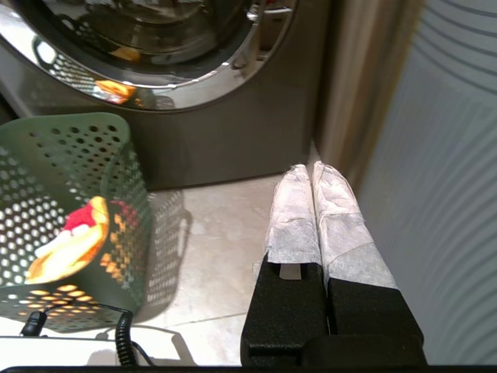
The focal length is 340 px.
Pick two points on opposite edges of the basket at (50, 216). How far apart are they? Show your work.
Physical size ≈ 43.9 cm
Edge pixels: (50, 116), (50, 328)
Apparent size = 328 - 116 = 212 px
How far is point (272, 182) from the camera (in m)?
1.01
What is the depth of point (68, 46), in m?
0.61
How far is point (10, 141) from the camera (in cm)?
69.6
